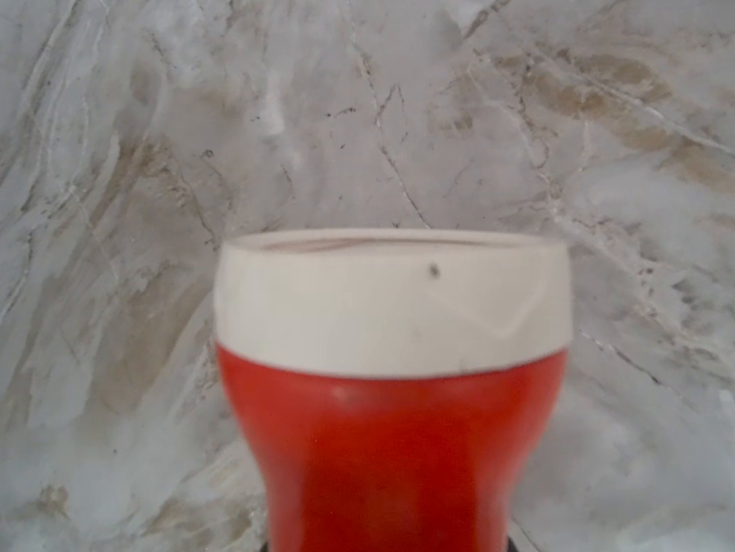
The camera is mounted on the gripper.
Query: Depth to the spot at pixel (249, 213), please. Answer in centimetres. Leave out the unit.
Result: 17.0
Query: What's the distance to the spot at pixel (679, 372) from the camera position? Answer in centimetres. Leave out the unit.
Result: 12.8
Query: What's the depth of the spot at pixel (312, 16) in this frame? Answer in centimetres. Leave out the unit.
Result: 17.5
